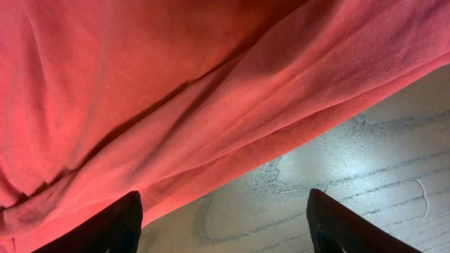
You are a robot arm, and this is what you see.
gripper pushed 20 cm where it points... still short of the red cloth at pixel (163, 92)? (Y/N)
N
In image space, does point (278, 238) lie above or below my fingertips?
Below
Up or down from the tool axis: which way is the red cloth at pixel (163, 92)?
Up
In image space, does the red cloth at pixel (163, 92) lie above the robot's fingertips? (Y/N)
Y
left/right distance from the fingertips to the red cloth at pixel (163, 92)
Left: 4.4 cm
